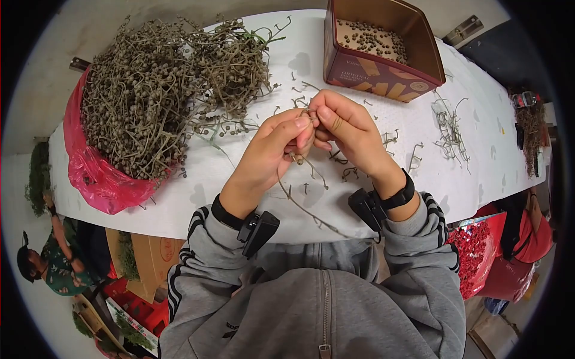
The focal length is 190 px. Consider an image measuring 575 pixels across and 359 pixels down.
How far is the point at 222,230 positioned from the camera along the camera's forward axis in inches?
10.05

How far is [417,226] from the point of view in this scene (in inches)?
8.85

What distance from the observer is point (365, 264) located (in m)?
0.386

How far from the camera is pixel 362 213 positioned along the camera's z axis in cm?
24.7

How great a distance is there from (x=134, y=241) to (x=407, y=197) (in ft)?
3.196

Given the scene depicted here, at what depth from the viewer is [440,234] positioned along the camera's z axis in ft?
0.668

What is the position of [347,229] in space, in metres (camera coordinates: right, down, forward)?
(0.123, 0.086, 0.319)

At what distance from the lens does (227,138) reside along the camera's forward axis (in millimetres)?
316

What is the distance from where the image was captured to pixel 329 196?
314 mm

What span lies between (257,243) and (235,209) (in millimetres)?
58

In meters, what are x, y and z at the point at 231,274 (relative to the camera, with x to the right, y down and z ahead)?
(-0.084, 0.154, 0.276)

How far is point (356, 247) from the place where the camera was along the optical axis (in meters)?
0.392

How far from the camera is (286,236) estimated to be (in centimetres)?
33.3

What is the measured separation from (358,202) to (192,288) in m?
0.275

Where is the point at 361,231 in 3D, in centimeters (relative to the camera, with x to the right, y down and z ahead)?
(15.4, 9.3, 32.1)

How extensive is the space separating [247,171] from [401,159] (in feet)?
0.922

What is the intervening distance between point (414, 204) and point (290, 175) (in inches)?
8.37

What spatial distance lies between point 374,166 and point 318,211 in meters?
0.152
